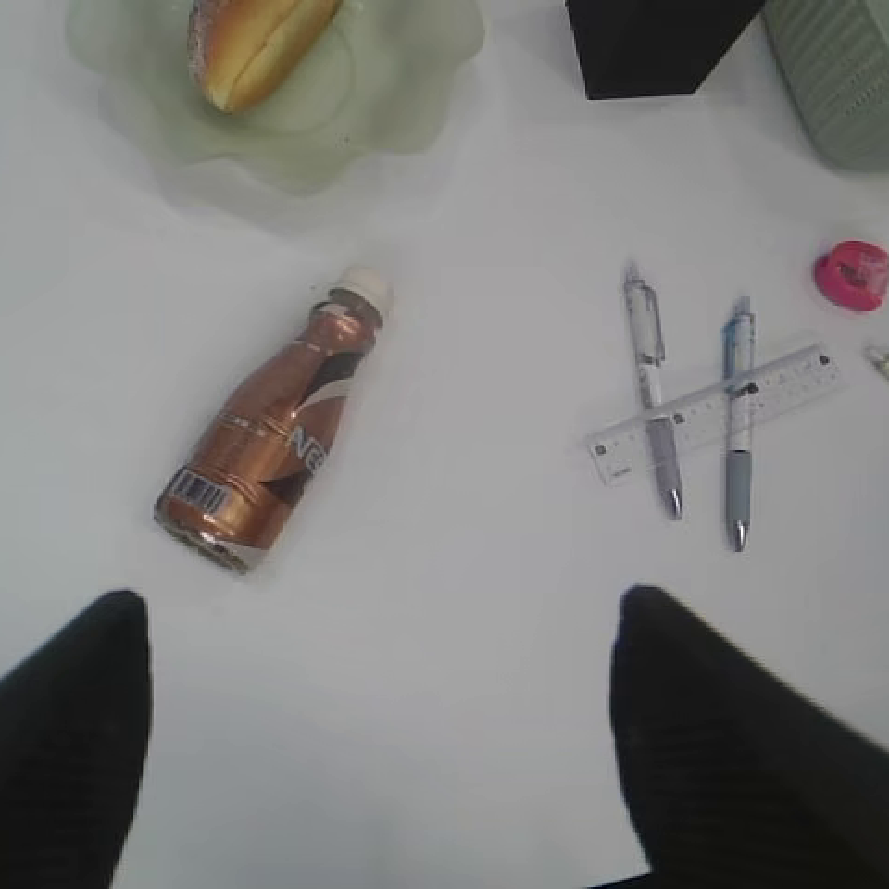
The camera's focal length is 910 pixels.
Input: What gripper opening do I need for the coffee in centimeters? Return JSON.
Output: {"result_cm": 5.3}
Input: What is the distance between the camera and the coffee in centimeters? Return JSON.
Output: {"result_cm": 42.2}
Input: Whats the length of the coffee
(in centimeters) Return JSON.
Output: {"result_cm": 16.2}
